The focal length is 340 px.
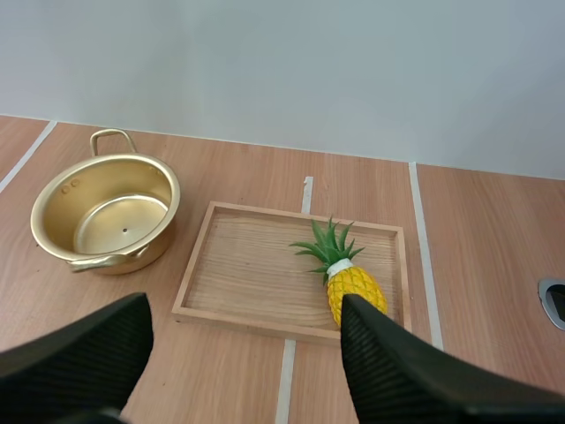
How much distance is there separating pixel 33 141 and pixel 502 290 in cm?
72.6

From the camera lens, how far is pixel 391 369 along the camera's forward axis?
0.075 metres

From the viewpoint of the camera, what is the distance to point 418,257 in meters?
0.447

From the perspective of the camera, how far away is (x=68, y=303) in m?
0.394

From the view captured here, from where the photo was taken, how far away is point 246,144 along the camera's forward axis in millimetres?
567

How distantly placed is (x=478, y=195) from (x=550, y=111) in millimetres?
139

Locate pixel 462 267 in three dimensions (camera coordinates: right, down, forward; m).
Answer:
(0.230, 0.067, 0.441)

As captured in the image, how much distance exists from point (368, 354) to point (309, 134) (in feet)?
1.569

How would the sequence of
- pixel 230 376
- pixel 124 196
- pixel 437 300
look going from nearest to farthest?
pixel 230 376 → pixel 437 300 → pixel 124 196

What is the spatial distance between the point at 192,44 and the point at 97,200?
0.789 ft

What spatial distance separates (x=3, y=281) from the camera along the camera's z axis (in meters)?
0.407

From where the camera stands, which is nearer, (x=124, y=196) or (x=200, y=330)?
(x=200, y=330)

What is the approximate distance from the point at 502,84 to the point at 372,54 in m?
0.172

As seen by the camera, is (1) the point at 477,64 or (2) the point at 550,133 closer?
(1) the point at 477,64

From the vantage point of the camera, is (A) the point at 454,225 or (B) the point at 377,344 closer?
(B) the point at 377,344

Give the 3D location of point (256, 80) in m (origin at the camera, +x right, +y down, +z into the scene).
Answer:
(-0.039, -0.187, 0.473)

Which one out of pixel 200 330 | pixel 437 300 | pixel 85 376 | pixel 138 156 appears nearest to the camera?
pixel 85 376

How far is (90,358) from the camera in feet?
0.268

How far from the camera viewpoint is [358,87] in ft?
1.516

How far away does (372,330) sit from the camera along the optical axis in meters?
0.087

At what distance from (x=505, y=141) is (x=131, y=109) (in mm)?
573

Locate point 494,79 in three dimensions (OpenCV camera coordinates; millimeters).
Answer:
(265, -172, 427)

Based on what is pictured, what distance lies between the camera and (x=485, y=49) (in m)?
0.401
